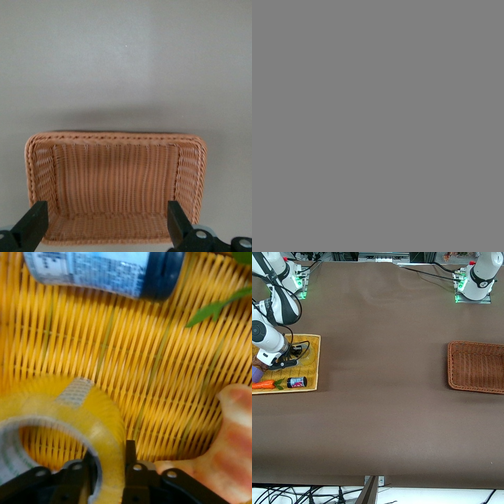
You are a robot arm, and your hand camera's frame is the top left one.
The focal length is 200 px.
| measured depth of the basket seen at (114, 179) | 0.451 meters |
